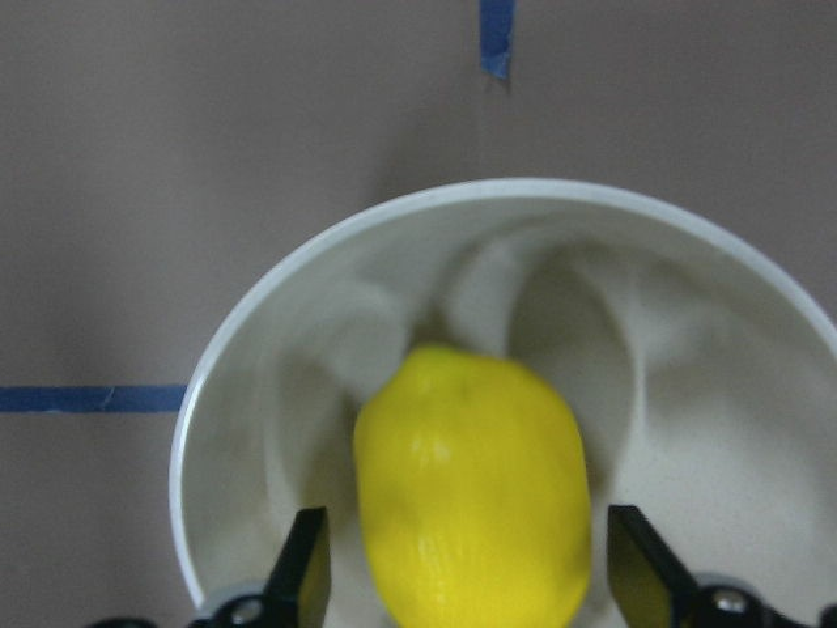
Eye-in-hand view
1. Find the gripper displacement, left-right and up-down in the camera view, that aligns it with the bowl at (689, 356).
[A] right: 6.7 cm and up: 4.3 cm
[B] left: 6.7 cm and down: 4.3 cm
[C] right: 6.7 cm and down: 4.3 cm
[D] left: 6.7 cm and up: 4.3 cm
A
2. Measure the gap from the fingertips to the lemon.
2.8 cm
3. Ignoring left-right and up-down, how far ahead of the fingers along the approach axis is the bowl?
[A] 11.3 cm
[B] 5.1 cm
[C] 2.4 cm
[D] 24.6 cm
C
